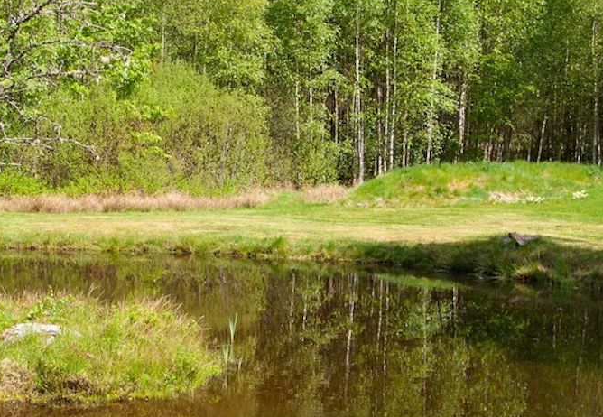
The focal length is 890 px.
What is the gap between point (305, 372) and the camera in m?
15.8

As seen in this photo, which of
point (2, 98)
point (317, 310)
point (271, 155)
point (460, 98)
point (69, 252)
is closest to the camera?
point (2, 98)

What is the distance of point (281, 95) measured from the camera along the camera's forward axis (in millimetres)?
48389

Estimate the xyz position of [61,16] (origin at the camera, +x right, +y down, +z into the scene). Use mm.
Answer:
(-4460, -3564, 16568)

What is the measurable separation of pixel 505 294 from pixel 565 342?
210 inches

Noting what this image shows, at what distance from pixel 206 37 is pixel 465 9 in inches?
554

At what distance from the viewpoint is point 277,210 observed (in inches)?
1502

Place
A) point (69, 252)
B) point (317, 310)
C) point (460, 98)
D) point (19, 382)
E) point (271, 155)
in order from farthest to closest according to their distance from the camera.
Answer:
point (460, 98) → point (271, 155) → point (69, 252) → point (317, 310) → point (19, 382)

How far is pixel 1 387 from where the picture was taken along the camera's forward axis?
13314 mm

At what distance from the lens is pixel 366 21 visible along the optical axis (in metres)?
47.4

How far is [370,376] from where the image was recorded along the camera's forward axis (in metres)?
15.6

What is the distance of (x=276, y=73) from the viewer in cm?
4856

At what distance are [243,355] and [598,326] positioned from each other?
8.27 meters

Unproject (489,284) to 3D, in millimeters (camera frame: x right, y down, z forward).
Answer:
(5225, 2139, 25239)

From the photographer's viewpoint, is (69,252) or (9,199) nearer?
(69,252)

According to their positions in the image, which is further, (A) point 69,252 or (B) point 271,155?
(B) point 271,155

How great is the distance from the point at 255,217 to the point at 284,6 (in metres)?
16.8

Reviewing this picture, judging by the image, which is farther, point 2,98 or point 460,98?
point 460,98

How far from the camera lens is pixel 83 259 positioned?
27293mm

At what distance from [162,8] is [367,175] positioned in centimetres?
1470

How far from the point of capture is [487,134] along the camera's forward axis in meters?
55.3

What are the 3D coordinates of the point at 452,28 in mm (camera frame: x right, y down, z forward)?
(8195, -9790, 49997)

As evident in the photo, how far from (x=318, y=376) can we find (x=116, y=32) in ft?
25.5
